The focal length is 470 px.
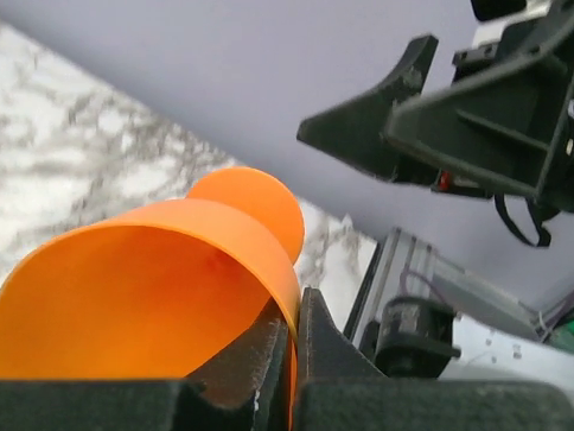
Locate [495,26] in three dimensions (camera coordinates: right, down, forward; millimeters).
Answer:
(131, -118, 288)

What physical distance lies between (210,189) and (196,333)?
0.366 feet

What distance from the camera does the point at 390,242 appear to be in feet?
2.439

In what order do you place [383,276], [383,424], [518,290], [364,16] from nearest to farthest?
[383,424] → [364,16] → [383,276] → [518,290]

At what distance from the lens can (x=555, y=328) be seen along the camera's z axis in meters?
0.712

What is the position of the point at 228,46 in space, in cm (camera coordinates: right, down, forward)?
(-8.5, -24.6, 70.1)

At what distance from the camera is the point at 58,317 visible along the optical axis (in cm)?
13.9

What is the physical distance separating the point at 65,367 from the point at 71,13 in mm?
775

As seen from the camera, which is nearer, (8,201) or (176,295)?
(176,295)

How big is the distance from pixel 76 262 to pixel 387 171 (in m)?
0.212

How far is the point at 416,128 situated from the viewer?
19.9cm

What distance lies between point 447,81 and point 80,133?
1.651 feet

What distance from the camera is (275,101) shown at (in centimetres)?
72.1

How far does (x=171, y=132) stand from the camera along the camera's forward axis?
2.431 feet

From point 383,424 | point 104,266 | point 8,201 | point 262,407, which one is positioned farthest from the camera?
point 8,201

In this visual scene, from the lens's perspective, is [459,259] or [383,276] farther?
[459,259]

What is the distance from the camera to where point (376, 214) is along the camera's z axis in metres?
0.768

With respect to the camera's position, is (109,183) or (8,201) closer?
(8,201)

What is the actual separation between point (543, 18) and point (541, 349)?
33.6 centimetres

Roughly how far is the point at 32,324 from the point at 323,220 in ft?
1.992

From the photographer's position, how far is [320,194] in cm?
78.5

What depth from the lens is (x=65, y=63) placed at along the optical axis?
2.517ft

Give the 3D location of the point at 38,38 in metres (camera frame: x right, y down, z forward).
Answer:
(-0.415, -0.295, 0.821)
